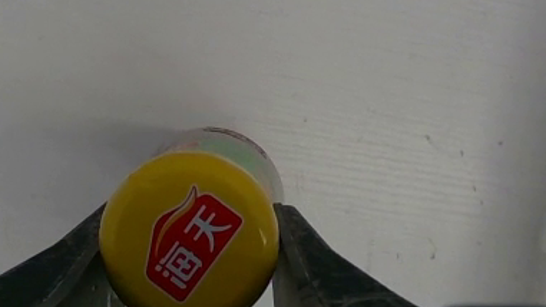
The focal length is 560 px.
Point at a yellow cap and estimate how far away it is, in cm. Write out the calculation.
Pixel: (189, 240)
Edges: (101, 241), (277, 241)
Span in pixels = 277 − 101 = 176 px
Physical span ≈ 3.5 cm
Distance from the camera = focal length × physical span ÷ span in pixels = 560 × 3.5 ÷ 176 = 11.1 cm
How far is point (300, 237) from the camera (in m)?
0.117
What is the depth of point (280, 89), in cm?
29.0
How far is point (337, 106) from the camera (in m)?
0.289
